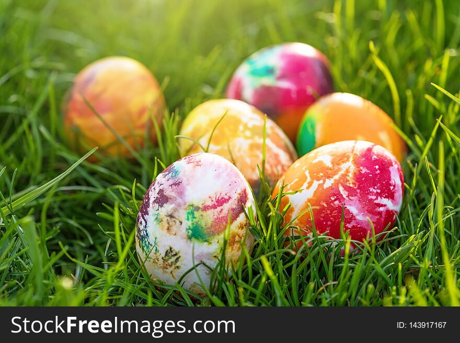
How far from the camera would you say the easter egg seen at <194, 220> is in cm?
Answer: 25.7
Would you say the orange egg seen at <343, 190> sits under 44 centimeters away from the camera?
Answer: Yes.
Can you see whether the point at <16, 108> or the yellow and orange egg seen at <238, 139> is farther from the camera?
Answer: point at <16, 108>
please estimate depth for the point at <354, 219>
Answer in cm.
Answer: 27.0
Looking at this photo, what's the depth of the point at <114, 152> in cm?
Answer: 34.2
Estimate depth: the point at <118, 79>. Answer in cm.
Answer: 33.9
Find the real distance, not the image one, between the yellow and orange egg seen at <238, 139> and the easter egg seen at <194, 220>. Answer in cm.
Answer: 5.7
